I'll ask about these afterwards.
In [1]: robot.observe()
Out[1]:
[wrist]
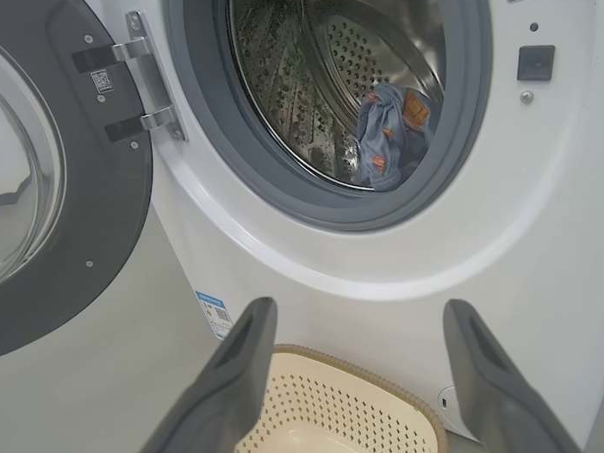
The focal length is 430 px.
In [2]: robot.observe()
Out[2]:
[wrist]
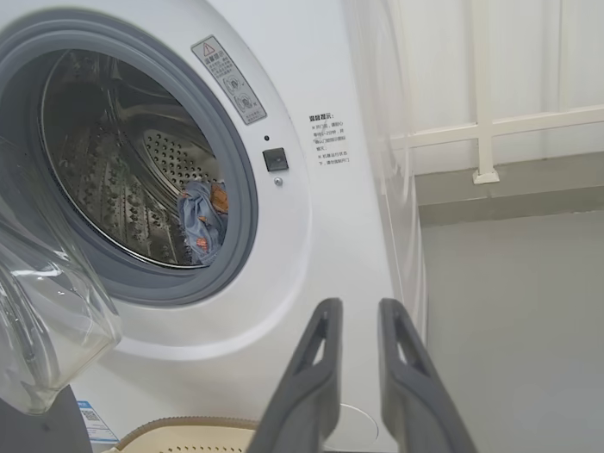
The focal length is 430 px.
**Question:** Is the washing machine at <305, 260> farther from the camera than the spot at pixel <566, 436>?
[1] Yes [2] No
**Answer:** 2

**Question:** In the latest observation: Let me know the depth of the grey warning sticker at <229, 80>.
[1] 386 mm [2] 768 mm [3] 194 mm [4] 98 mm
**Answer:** 1

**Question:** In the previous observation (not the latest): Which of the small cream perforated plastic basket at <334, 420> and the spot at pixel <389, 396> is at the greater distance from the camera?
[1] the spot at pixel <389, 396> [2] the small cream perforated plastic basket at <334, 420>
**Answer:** 2

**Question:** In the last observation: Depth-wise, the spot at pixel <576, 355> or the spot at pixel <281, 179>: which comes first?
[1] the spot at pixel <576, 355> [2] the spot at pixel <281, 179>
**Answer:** 2

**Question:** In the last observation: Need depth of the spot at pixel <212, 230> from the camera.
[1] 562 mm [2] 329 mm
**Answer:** 1

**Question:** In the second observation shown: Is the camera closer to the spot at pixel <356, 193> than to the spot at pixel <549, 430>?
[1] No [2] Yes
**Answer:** 2

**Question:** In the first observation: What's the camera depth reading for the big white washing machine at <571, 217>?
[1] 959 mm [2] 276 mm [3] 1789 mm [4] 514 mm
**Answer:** 2

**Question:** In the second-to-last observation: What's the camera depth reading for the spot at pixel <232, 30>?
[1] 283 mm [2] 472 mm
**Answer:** 2

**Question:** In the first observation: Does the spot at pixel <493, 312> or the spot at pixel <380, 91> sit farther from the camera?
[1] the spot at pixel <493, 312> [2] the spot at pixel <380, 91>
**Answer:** 2

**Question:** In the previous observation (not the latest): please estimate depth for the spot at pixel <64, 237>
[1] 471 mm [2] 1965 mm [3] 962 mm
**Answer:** 1

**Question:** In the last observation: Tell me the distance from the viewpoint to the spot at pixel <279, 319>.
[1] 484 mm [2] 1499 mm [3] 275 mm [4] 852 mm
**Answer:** 1

